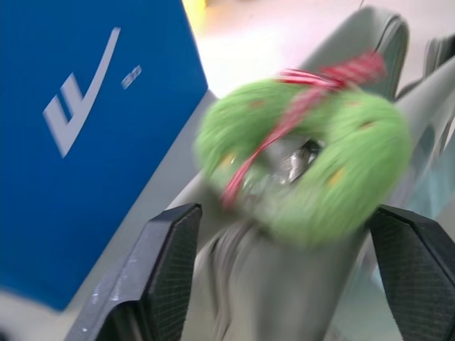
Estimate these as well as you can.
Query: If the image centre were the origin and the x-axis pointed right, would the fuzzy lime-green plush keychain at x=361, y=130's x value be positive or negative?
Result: Positive.
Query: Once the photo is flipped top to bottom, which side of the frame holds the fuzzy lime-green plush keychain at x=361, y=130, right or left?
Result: Right.
